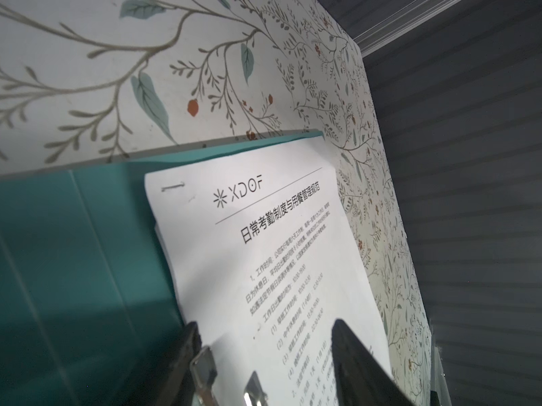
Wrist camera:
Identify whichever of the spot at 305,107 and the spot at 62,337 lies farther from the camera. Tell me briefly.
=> the spot at 305,107
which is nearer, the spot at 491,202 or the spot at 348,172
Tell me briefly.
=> Looks like the spot at 348,172.
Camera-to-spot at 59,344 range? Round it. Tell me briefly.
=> Estimated at 0.07 metres.
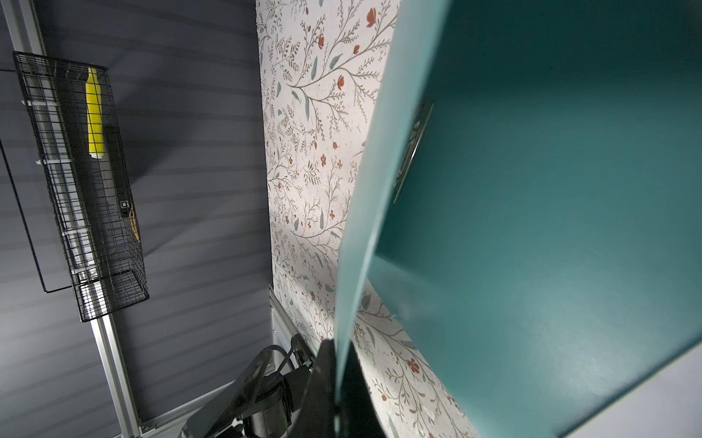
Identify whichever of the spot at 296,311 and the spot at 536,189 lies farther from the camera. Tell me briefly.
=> the spot at 296,311
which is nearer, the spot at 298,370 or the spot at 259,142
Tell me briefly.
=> Looks like the spot at 298,370.
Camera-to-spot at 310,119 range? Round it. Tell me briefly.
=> Estimated at 0.39 metres.
